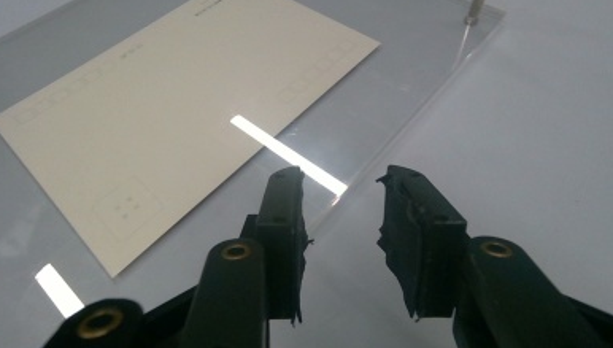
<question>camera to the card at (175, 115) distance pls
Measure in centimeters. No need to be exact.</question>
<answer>around 19 centimeters</answer>
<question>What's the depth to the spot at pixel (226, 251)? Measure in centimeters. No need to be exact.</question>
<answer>around 7 centimeters</answer>
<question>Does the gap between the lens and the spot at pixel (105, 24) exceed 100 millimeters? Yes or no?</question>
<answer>yes</answer>
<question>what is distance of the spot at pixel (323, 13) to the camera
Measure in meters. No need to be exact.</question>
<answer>around 0.23 meters</answer>
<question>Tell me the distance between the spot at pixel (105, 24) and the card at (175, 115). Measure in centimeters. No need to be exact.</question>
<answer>around 11 centimeters</answer>
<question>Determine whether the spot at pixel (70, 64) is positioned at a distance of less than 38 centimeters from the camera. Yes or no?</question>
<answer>yes</answer>
